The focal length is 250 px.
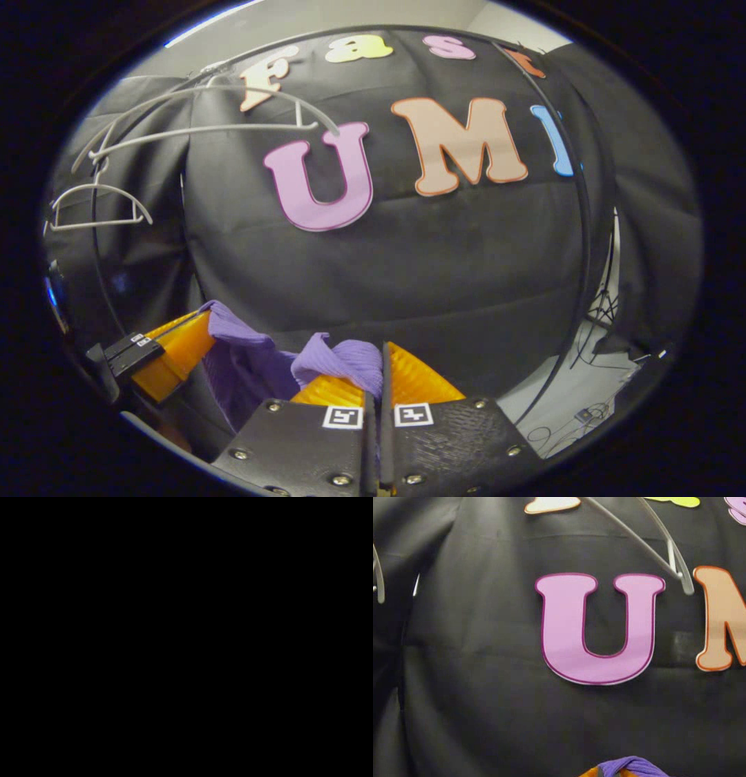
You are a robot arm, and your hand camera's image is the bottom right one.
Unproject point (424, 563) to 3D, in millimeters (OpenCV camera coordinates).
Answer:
(-356, -217, 537)

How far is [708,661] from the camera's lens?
468 mm

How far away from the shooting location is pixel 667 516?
572 mm

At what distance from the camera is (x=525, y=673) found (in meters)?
0.510

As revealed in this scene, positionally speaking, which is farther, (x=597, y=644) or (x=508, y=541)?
(x=508, y=541)

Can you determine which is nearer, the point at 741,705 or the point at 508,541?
the point at 741,705

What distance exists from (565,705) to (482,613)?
0.978ft

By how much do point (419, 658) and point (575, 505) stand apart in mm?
610

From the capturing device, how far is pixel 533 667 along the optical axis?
51.4 cm

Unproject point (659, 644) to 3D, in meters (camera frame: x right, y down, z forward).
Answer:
(0.218, 0.018, 0.499)

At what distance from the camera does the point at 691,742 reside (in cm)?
45.2

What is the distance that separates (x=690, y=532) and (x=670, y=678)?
0.459 meters

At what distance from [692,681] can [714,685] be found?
6.0 centimetres

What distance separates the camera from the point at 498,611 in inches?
21.54

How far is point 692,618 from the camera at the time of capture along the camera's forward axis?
0.491 meters

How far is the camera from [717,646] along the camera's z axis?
0.469 metres

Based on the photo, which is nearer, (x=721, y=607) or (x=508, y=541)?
(x=721, y=607)

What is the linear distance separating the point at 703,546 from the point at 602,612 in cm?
35.3

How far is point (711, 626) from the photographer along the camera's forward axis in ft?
1.562

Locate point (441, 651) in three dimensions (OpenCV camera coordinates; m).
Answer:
(-0.273, 0.032, 0.515)

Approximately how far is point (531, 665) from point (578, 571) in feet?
0.891
